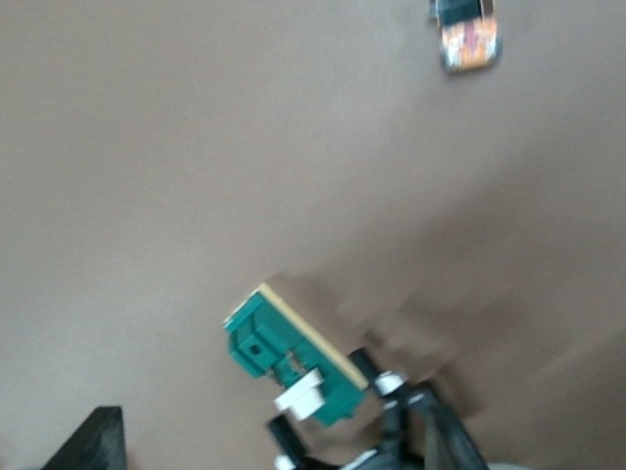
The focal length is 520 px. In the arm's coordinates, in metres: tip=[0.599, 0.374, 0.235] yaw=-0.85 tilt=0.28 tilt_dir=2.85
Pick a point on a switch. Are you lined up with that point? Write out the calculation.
Switch: pixel (290, 359)
Going straight down, the gripper lands at: (367, 230)
Offset right in the image ≈ -0.050 m
Offset up in the image ≈ -0.093 m
Image right, in the arm's axes = (cos(yaw), sin(yaw)) = (cos(-0.85), sin(-0.85)) = (0.660, -0.751)
Image up, in the arm's axes = (-sin(yaw), cos(yaw)) = (0.751, 0.660)
Move = offset right × image right + offset up × image up = -0.050 × (0.660, -0.751) + (-0.093) × (0.751, 0.660) = (-0.103, -0.024) m
Goal = tip + move = (0.599, 0.374) + (-0.103, -0.024) = (0.496, 0.350) m
Length of the move = √((-0.103)² + (-0.024)²) = 0.106 m
Lined up (within 0.02 m)? 0.106 ≥ 0.02, so no
